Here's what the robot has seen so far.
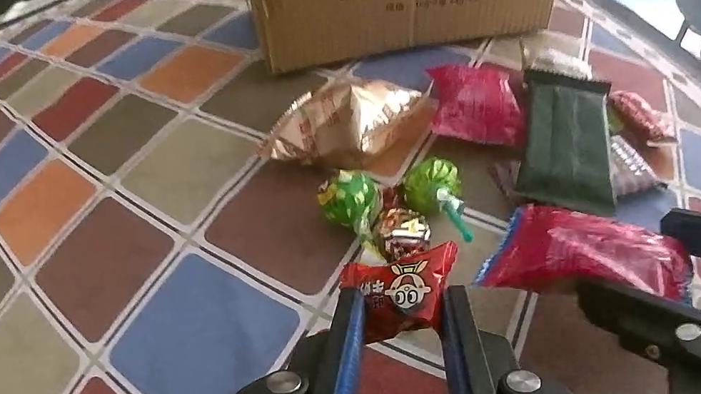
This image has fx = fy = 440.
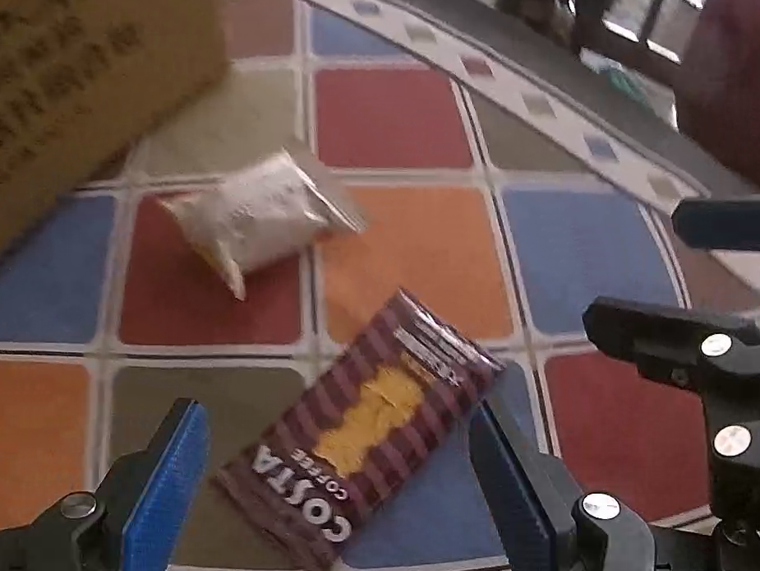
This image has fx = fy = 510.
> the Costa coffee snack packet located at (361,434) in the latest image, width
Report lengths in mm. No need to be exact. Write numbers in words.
Forty-two millimetres.
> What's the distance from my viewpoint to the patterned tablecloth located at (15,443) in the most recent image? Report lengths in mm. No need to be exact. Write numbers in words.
One hundred fifty millimetres.
